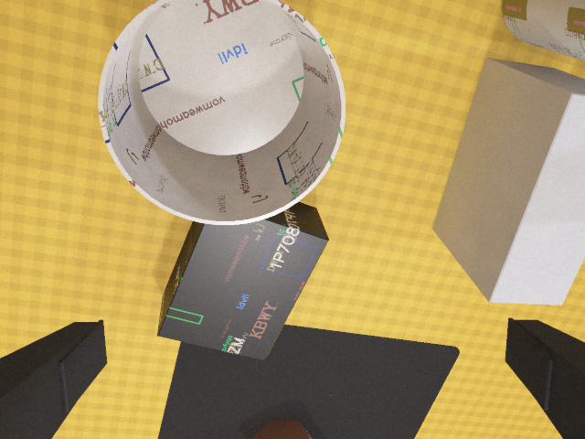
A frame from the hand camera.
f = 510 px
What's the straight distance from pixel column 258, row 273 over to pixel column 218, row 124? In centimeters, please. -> 11.2 cm.
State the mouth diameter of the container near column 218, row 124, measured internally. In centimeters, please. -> 12.5 cm.
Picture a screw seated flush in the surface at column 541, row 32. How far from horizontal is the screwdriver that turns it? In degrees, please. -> 0°.
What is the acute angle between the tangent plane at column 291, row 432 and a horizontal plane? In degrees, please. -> 90°.
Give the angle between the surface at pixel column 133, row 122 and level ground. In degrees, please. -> 85°.
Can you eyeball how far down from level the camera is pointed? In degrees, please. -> 61°.
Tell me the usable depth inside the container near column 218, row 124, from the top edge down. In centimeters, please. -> 9.3 cm.
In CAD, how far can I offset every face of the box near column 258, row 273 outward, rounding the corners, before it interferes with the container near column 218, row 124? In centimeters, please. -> 0.9 cm.
